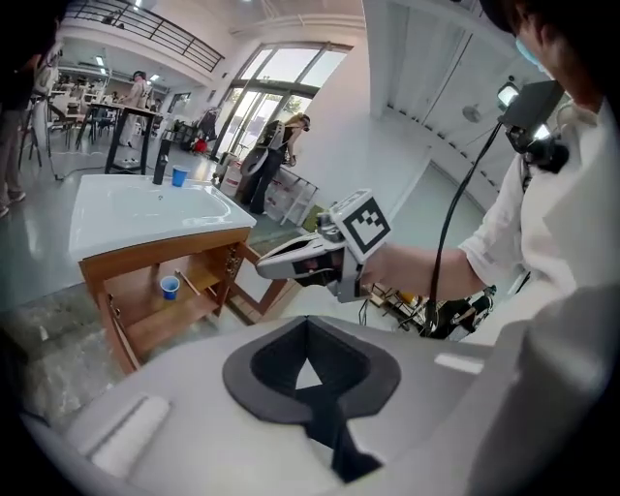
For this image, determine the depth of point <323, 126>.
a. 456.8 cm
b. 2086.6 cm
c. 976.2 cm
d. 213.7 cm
d

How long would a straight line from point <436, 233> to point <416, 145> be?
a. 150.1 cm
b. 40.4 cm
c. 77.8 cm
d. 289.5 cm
a

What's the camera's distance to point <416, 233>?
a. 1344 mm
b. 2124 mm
b

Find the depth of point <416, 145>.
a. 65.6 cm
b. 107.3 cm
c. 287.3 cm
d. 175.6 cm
d

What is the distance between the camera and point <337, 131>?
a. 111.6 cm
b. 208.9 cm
b

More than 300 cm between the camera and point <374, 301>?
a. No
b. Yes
a

